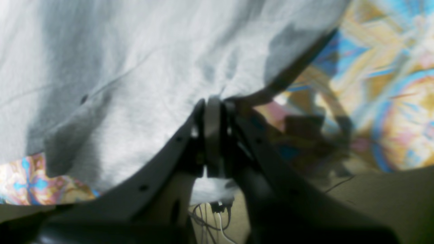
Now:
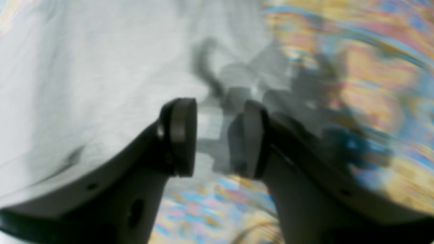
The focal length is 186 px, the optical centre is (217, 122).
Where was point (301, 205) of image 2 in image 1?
on the gripper
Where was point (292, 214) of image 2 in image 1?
on the gripper
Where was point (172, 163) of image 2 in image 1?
on the gripper
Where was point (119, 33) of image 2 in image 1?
out of view
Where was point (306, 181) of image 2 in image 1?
on the gripper
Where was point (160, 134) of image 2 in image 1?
on the gripper
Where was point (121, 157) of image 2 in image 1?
on the gripper
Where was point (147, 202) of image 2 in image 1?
on the gripper
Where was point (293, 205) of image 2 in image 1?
on the gripper
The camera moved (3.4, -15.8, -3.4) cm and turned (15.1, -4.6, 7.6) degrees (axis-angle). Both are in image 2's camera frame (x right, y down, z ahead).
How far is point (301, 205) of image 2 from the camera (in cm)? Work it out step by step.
Same point in image 1: it moves with the camera, so can't triangulate
Depth: about 6.6 cm
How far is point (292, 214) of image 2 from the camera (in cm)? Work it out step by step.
Same point in image 1: it moves with the camera, so can't triangulate
Depth: about 7.3 cm
